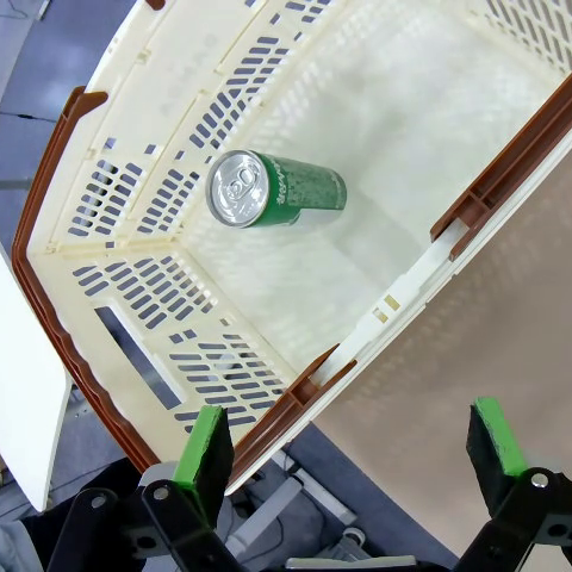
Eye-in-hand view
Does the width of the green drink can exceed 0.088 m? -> no
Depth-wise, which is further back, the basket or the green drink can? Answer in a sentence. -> It's the basket.
